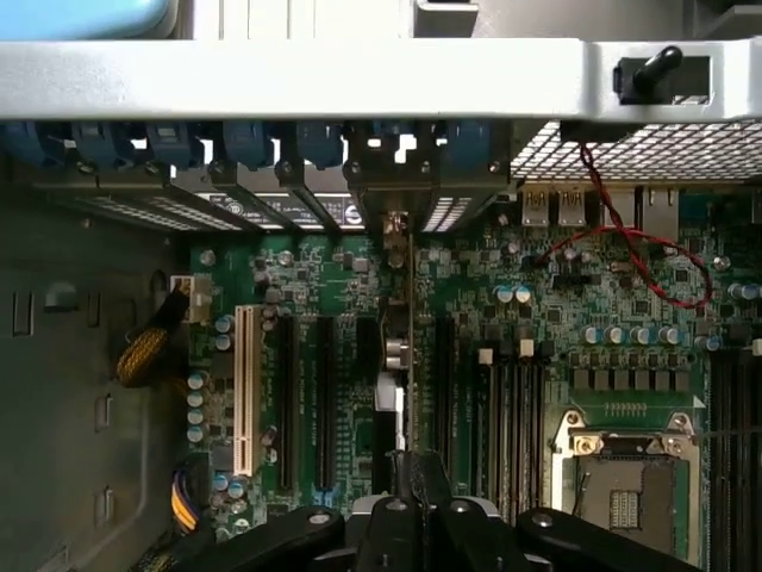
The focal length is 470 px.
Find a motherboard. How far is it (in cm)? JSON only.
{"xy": [564, 390], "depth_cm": 24.5}
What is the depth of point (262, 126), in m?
0.127
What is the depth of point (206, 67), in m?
0.097
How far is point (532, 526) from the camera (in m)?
0.095
